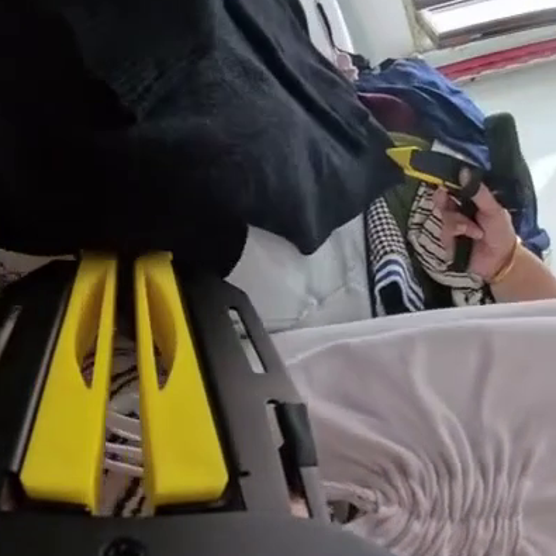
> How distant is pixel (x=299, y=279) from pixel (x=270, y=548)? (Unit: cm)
24.6cm.
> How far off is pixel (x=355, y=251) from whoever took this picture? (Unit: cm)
52.9cm.
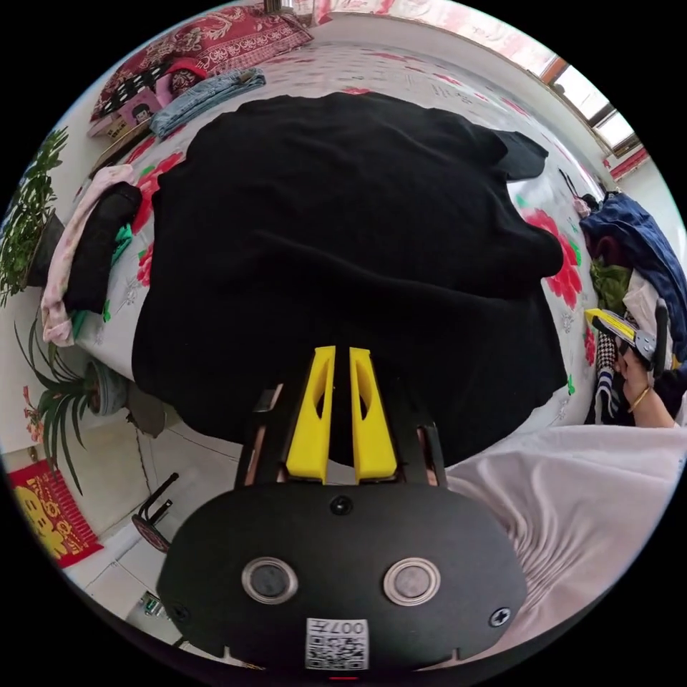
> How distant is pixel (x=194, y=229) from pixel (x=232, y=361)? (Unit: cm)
18.0cm.
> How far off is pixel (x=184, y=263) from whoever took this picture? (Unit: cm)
17.8cm.
